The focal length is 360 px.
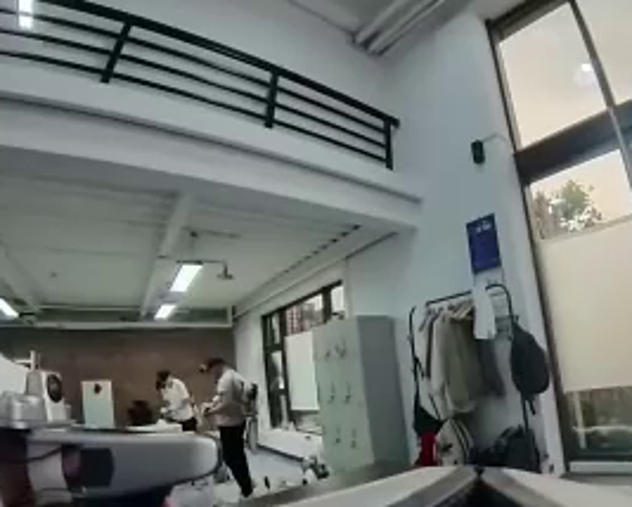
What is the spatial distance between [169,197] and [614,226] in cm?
352.2

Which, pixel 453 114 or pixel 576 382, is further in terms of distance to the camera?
pixel 453 114

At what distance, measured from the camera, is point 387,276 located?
3.61m

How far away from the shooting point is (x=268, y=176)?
8.833 feet

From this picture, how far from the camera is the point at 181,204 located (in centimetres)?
293.7

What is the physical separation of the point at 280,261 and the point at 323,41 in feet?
8.90

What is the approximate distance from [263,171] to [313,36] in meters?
1.98

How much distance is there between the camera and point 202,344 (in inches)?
277.09

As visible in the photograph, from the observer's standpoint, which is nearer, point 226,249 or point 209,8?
point 209,8

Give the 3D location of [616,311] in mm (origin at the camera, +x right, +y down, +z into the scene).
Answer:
(1973, 372, 1804)

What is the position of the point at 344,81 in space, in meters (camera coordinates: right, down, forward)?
(0.198, -1.777, 3.720)

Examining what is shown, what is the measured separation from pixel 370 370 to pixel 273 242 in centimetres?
191.9

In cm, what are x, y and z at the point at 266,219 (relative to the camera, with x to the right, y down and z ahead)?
(-48.4, -33.1, 373.3)

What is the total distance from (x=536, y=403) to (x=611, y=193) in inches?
64.48

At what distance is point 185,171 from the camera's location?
2425 mm

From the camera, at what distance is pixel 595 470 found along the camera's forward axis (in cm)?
172.6

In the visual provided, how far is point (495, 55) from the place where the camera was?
301.9cm

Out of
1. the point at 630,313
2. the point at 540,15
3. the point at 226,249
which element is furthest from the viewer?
the point at 226,249

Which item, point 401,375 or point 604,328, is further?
point 401,375

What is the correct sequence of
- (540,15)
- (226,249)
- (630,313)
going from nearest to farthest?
(630,313)
(540,15)
(226,249)

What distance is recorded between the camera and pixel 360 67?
3.93m

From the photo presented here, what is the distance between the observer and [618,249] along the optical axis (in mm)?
1845

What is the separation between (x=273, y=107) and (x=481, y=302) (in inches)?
89.91
